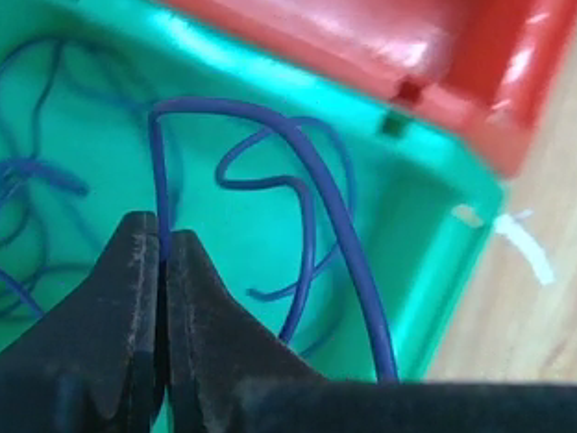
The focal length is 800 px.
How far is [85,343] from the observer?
0.088 m

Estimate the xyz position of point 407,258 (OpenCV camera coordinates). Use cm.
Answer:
(3.6, 1.2, 25.9)

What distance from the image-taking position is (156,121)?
267 mm

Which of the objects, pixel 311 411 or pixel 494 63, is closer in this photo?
pixel 311 411

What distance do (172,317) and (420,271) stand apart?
16.0 cm

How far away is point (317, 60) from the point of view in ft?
0.664

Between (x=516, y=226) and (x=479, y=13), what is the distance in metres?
0.077

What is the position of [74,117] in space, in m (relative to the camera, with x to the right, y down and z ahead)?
(-0.073, -0.034, 0.264)

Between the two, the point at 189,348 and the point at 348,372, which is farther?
the point at 348,372

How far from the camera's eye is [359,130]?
0.681ft

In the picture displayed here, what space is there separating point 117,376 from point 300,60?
0.136 meters

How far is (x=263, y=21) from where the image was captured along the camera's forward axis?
19.9cm

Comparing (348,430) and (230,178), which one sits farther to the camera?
(230,178)

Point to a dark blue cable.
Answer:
(222, 106)

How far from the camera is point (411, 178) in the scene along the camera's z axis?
0.893 feet

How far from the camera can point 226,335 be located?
9.4 centimetres

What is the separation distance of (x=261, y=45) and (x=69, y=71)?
0.298ft

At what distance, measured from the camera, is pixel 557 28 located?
0.252 metres
